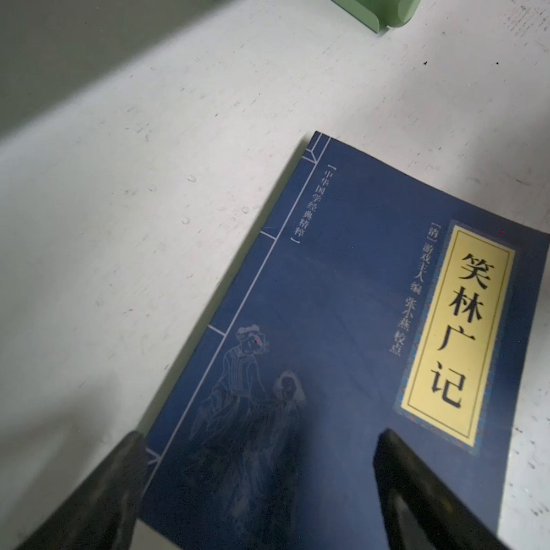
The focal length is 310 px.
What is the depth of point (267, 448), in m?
0.119
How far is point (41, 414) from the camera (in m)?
0.126
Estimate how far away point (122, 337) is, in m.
0.138
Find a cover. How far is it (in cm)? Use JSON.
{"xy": [345, 333], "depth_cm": 13.6}
